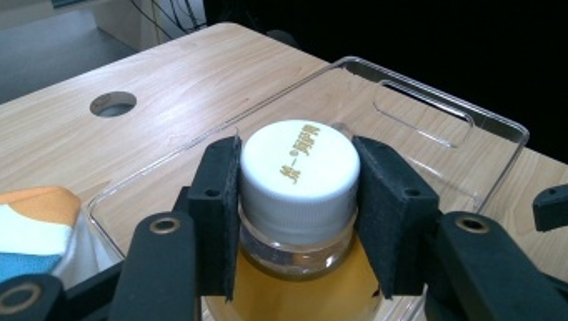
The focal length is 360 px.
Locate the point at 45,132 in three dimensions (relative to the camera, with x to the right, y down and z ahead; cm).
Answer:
(-24.0, -2.8, 34.5)

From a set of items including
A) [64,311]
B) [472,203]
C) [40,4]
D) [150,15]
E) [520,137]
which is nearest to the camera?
[64,311]

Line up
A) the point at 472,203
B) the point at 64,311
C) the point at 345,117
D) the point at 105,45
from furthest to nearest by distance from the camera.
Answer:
the point at 105,45 → the point at 345,117 → the point at 472,203 → the point at 64,311

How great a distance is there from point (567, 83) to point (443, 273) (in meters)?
1.123

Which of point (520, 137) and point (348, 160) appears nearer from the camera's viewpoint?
point (348, 160)

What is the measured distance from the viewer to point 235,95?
1.358 ft

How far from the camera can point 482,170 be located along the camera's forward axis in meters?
0.322

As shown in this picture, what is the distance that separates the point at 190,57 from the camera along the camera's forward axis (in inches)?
18.63

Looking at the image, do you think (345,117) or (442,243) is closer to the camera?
(442,243)

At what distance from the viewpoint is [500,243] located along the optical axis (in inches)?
2.54

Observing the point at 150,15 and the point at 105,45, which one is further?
the point at 105,45

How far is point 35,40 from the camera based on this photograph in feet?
5.585

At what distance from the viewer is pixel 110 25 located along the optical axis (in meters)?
1.744

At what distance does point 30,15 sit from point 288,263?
1.466 m

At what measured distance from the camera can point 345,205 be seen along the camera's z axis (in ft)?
0.271

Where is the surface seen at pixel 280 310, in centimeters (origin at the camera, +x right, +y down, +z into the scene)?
(-0.1, 3.4, 8.5)

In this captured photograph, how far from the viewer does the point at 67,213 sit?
0.173 meters

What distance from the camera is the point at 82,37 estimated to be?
5.754 feet

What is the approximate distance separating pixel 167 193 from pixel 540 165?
0.346 metres

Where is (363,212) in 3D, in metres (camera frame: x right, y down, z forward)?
(0.019, 0.012, 0.088)

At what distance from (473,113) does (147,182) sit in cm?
27.3

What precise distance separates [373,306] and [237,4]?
4.683ft

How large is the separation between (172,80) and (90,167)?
0.159 meters
